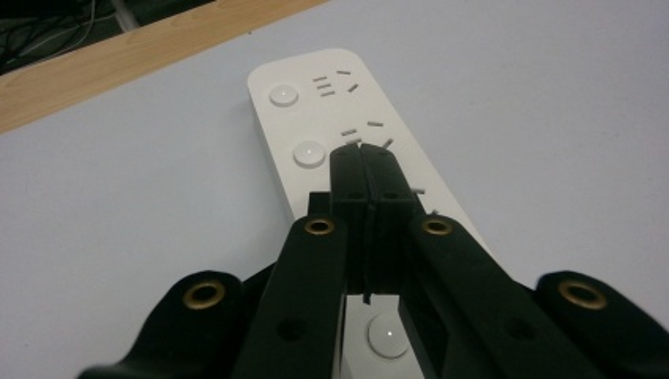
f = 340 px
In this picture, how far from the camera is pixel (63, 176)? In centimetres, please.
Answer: About 19 cm
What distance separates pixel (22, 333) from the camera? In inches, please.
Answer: About 6 in
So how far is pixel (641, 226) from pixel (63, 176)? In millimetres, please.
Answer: About 315 mm
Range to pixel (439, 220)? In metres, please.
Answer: About 0.08 m
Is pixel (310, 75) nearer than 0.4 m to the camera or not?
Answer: Yes
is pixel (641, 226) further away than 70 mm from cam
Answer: Yes
